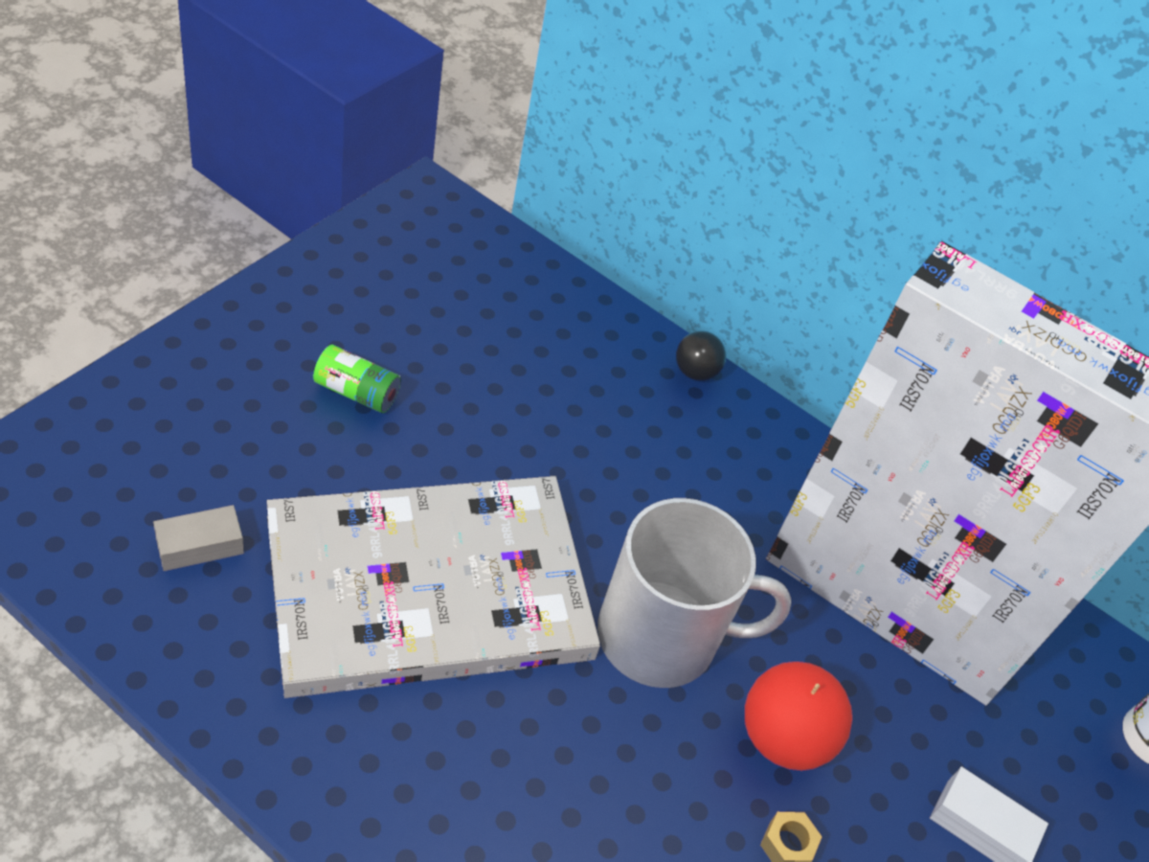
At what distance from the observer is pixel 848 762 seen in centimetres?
88.3

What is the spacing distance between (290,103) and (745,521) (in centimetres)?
148.2

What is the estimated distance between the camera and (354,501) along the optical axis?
928mm

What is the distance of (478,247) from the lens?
1149mm

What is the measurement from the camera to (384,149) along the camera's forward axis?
226.7 cm

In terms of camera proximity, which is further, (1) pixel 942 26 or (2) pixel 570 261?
(2) pixel 570 261

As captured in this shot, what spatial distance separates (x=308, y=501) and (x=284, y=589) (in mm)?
76

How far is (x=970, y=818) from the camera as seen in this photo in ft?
2.776

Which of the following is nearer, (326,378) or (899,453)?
(899,453)

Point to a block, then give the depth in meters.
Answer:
(988, 819), 0.848 meters

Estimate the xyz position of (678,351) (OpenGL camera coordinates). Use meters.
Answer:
(0.088, 0.068, -1.072)

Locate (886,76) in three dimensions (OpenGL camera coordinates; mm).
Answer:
(263, 299, -1065)

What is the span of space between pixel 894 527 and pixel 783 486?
6.45 inches

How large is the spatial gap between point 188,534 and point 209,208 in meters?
1.701

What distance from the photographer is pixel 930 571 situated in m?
0.882

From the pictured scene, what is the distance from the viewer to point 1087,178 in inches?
39.54

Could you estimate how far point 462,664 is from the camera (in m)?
0.863

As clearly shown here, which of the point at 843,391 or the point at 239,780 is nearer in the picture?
the point at 239,780
